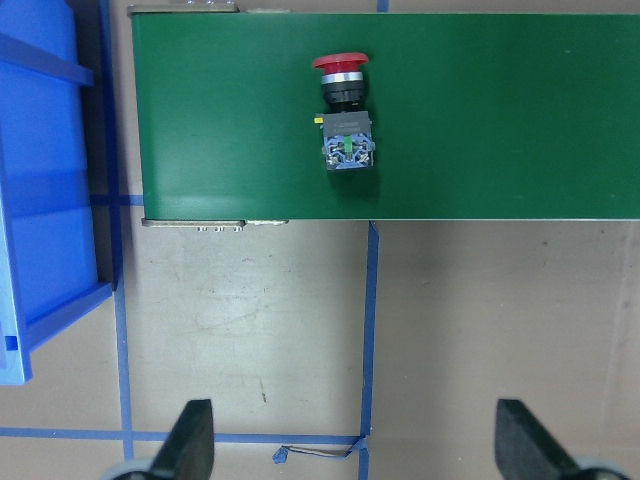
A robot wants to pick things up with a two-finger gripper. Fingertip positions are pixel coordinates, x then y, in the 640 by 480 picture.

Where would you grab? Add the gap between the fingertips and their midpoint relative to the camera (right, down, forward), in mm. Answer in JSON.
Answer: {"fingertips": [[308, 143], [385, 139]], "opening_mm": 57, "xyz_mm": [18, -75, 343]}

